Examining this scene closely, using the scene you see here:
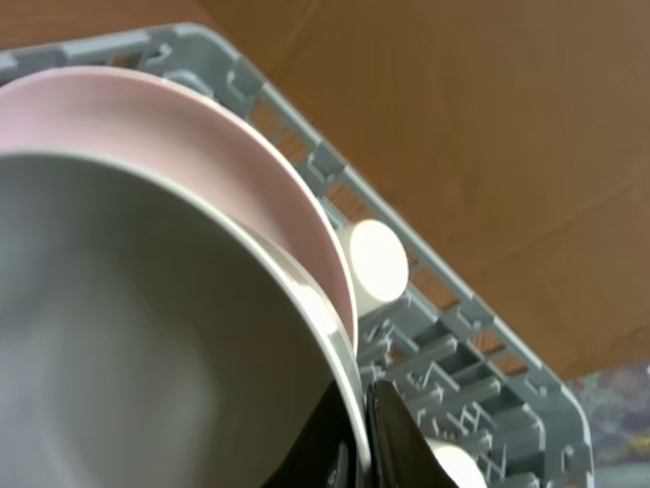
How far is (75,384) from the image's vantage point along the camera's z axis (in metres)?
0.13

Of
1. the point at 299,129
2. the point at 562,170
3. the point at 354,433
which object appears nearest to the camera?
the point at 354,433

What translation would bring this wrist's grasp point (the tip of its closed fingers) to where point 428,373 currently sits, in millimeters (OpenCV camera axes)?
(89, 85, 307)

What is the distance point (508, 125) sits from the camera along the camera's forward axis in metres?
0.48

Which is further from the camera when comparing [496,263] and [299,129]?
[496,263]

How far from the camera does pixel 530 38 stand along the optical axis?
431mm

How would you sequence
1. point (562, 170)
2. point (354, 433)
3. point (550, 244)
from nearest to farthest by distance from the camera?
point (354, 433) < point (562, 170) < point (550, 244)

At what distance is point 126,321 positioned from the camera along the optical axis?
0.13 metres

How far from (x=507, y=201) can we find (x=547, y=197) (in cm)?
4.6

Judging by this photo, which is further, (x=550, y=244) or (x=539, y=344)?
(x=539, y=344)

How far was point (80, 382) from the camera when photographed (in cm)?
12.9

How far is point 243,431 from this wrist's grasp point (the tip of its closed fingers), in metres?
0.05

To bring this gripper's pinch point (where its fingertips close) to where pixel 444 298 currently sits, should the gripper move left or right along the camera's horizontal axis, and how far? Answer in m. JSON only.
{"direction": "right", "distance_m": 0.111}

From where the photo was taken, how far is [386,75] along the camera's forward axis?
1.694 feet

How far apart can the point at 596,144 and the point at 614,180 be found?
4.7 centimetres

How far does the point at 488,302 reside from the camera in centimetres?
60.0

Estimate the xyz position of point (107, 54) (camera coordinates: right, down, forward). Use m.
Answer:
(-0.137, -0.120, 0.287)

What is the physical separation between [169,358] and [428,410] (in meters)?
0.32

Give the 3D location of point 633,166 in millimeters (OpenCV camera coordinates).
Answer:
(330, -83, 442)

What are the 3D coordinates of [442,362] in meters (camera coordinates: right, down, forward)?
(0.119, 0.120, 0.436)

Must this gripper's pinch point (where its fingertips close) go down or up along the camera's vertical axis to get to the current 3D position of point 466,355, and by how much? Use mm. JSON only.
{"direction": "down", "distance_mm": 75}

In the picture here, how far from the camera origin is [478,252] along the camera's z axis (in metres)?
0.57

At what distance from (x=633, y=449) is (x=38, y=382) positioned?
0.78 meters

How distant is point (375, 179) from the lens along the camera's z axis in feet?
1.92

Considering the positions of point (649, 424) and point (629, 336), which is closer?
point (629, 336)

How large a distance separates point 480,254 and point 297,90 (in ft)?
1.06

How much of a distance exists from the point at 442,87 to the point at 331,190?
0.690 feet
